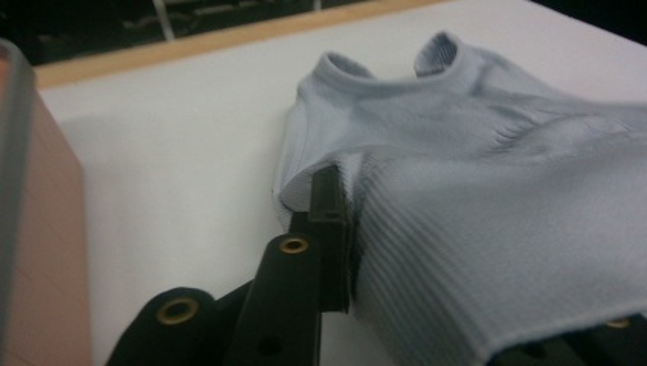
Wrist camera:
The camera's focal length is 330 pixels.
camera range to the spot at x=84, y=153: 257mm
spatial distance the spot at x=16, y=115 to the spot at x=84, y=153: 113mm
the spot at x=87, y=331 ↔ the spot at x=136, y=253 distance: 48mm
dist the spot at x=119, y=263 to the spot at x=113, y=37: 1775mm
